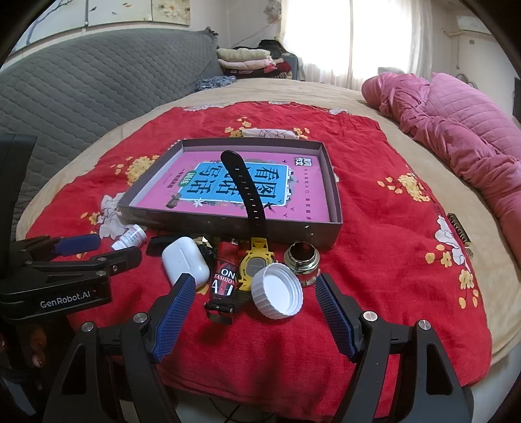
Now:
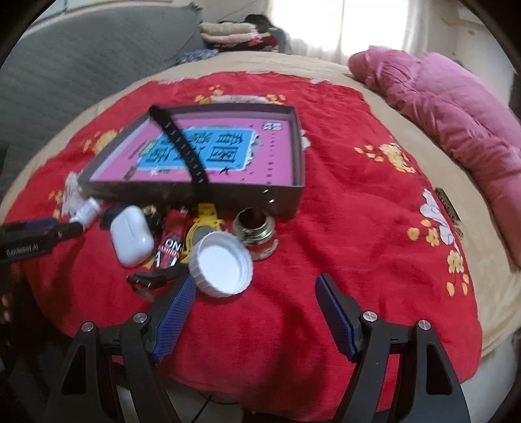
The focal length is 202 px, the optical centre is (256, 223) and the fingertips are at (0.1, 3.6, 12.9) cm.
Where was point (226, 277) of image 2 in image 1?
[281, 301]
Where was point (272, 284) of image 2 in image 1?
[318, 306]
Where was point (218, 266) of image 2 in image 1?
[275, 292]
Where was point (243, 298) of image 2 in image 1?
[295, 319]
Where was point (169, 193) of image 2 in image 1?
[220, 225]
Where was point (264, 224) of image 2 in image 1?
[312, 256]
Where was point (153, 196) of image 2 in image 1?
[201, 227]
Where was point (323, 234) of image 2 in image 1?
[357, 263]
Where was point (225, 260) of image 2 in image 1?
[279, 287]
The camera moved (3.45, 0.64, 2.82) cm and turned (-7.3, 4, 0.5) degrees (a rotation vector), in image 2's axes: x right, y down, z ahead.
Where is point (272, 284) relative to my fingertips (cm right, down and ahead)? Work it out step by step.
Match in image 1: (318, 306)
Lens distortion: too large to triangulate
Depth ≈ 15.9 cm
Right of the camera ≈ 1.2 cm
Down from the camera ≈ 5.0 cm
Offset = (right, down, depth) − fingertips = (1.2, 5.0, 15.9) − (0.1, 3.6, 12.9) = (1.1, 1.4, 3.0) cm
If I closed now, would that point be between the fingertips? no
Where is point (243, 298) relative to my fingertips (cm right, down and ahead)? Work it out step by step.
Match in image 1: (295, 319)
Lens distortion: too large to triangulate
Depth ≈ 15.0 cm
Right of the camera ≈ -1.1 cm
Down from the camera ≈ 5.9 cm
Offset = (right, down, depth) − fingertips = (-1.1, 5.9, 15.0) − (0.1, 3.6, 12.9) = (-1.2, 2.3, 2.1) cm
If I closed now, would that point be between the fingertips? no
